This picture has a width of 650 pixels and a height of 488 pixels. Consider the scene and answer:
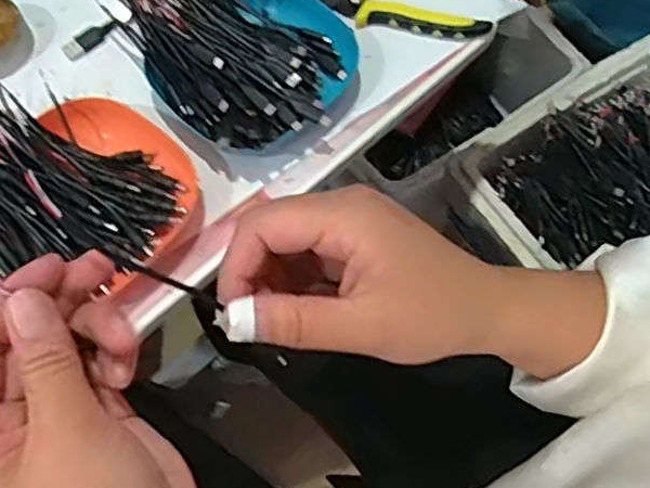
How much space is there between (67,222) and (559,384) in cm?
30.8

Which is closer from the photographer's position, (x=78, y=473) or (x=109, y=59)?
(x=78, y=473)

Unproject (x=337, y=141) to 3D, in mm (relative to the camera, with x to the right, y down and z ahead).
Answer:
(9, -75, 488)

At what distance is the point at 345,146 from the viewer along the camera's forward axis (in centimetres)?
49.0

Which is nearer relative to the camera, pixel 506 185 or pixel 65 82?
pixel 65 82

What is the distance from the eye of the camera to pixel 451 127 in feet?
3.294

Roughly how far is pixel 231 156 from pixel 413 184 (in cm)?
37.2

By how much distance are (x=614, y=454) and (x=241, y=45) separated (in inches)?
13.59

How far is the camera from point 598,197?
683 mm

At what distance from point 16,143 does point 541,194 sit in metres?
0.509

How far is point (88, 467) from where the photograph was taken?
0.236 metres

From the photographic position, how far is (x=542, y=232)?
70.5cm

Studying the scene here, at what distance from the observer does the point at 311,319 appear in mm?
275

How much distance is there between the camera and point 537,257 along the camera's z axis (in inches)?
27.24

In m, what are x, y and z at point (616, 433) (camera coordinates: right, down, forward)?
(0.132, 0.084, 0.314)

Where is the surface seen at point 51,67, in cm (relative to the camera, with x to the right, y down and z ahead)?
(-21.4, -13.8, 52.4)

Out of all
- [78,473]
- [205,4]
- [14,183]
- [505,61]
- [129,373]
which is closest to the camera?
[78,473]

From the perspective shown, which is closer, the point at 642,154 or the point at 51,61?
the point at 51,61

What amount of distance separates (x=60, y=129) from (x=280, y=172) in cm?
15.7

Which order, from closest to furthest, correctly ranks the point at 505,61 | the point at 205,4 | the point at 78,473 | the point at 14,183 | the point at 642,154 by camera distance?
the point at 78,473
the point at 14,183
the point at 205,4
the point at 642,154
the point at 505,61

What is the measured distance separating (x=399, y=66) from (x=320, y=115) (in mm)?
99

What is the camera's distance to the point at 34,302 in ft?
0.826

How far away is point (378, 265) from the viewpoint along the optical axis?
0.277 metres
